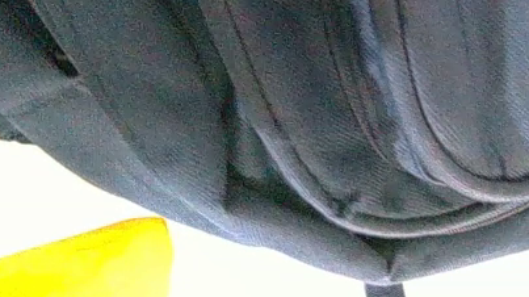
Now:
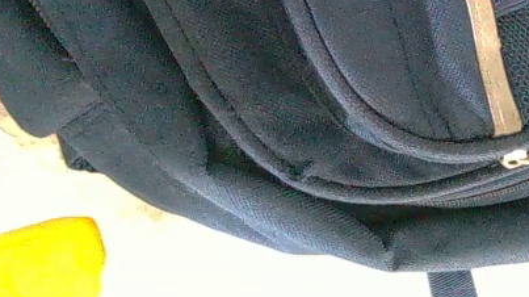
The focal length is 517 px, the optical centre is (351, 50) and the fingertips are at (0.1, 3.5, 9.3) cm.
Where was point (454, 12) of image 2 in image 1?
[527, 45]
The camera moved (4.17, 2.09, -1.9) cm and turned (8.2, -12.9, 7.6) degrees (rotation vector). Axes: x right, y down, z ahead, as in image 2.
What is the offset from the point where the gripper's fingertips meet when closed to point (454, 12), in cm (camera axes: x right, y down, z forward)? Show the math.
In image 1: (527, 45)
Lens distortion: small
Without the rotation = (527, 45) rotated by (-8.2, 12.9, -7.6) degrees = (674, 89)
Shift in x = 674 − 454 = 220 px
Pixels from centre = 674 − 351 = 323 px
Depth = (focal length × move right − pixels from centre × move ahead) ÷ shift = (517 × 4.17 − 323 × (-1.9)) ÷ 220 = (2155.89 − (-613.7)) ÷ 220 = 2769.59 ÷ 220 = 12.6 cm
Right of the camera = (x − centre x) × depth ÷ focal length = (454 − 351) × 12.6 ÷ 517 = 2.5 cm
Down from the camera = (y − centre y) × depth ÷ focal length = (12 − 50) × 12.6 ÷ 517 = -0.9 cm
From the fingertips = (right, down, depth) − fingertips = (2.5, -0.9, 12.6) − (0.1, 3.5, 9.3) = (2.4, -4.4, 3.3) cm
Between the fingers? no
